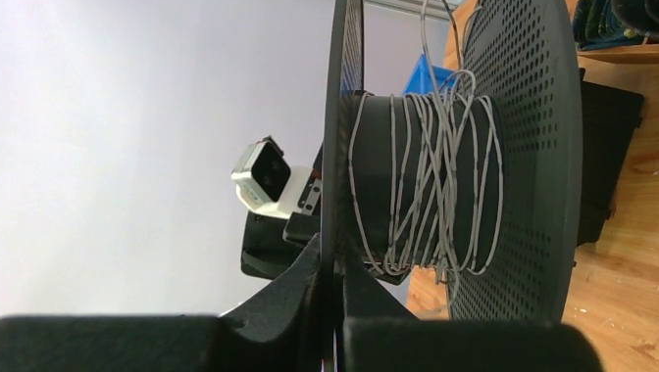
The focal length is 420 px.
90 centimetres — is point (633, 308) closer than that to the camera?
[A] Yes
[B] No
A
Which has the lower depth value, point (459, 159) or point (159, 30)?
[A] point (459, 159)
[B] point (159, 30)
A
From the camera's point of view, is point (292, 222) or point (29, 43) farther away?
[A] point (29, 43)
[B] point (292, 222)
A
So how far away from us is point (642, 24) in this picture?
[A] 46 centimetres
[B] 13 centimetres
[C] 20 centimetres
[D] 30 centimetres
D
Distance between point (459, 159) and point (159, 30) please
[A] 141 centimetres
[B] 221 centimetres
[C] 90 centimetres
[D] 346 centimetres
C
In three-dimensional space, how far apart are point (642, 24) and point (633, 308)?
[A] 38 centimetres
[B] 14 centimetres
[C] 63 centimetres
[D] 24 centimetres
D
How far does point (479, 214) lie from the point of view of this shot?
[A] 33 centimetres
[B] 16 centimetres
B
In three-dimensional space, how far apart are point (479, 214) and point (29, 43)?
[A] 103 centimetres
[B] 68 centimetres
A
